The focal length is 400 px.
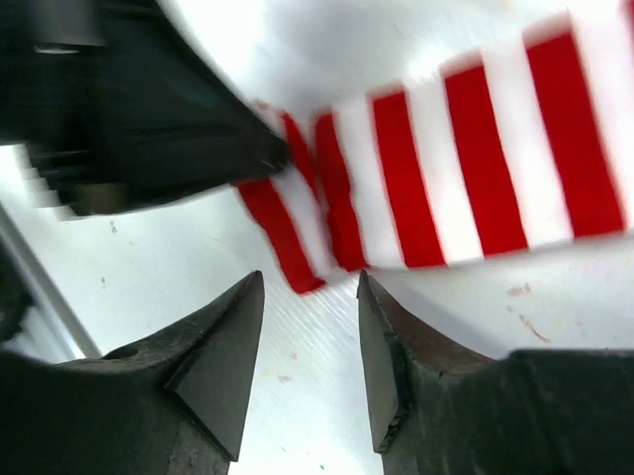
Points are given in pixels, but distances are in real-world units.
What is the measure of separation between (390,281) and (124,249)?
19.2 cm

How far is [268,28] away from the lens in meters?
0.216

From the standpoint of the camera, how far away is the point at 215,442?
0.092m

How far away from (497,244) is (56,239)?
0.322 meters

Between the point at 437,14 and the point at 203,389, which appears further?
the point at 437,14

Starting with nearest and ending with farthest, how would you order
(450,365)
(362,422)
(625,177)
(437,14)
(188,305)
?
(450,365), (625,177), (437,14), (362,422), (188,305)

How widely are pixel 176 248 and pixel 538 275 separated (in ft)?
0.663

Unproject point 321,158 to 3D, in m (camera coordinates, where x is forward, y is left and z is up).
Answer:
(0.199, -0.002, 0.040)

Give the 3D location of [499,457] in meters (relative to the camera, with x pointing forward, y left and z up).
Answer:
(0.038, -0.018, -0.022)

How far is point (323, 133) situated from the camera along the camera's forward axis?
0.651ft

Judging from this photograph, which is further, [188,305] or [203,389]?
[188,305]

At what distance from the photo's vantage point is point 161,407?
0.205ft

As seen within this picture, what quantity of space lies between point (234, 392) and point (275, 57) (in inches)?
6.91

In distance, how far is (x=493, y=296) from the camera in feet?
0.540

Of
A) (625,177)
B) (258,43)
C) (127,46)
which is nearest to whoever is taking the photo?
(127,46)

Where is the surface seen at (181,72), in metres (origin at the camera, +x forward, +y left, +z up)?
(0.133, 0.046, 0.056)

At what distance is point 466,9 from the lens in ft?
0.549

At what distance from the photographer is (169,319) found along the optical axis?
0.257 metres

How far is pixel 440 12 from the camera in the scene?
0.566 ft

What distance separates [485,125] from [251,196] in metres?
0.112

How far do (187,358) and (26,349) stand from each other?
350mm

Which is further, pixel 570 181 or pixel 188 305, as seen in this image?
pixel 188 305

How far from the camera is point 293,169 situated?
19.3cm
